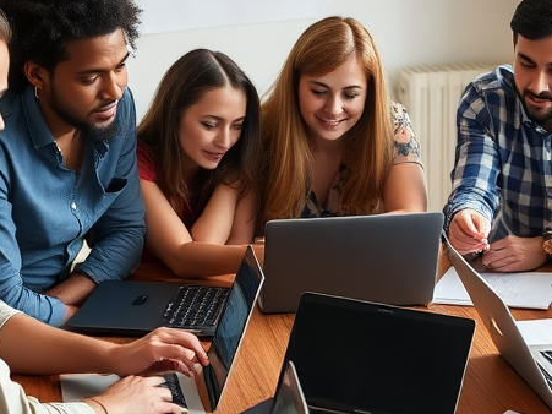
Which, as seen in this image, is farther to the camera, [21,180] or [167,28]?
[167,28]

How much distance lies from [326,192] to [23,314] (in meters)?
0.94

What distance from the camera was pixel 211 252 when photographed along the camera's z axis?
2.37 m

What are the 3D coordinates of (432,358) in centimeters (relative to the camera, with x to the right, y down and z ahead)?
(23, 22, 163)

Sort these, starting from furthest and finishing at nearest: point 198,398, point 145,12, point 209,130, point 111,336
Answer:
point 145,12 → point 209,130 → point 111,336 → point 198,398

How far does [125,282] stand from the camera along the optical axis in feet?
7.56

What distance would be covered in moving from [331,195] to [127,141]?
1.63 feet

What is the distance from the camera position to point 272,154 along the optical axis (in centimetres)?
262

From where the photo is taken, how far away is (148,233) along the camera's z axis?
2.51m

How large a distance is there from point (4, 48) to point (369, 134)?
1.13m

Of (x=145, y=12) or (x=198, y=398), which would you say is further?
(x=145, y=12)

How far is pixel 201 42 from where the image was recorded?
4007mm

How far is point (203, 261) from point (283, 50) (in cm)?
182

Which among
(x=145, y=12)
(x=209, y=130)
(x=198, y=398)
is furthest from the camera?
(x=145, y=12)

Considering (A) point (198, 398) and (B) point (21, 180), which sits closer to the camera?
(A) point (198, 398)

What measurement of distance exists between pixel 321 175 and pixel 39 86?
2.35ft

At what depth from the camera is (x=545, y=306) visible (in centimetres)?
213

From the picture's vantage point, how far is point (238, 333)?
5.70 feet

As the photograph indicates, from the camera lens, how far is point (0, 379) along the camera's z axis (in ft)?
4.76

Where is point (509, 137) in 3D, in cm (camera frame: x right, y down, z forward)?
(57, -17, 276)

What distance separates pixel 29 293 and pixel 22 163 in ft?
0.87

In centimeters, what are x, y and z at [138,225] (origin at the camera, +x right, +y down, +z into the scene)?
(-29, 4, 245)

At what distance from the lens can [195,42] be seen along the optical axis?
4003 millimetres
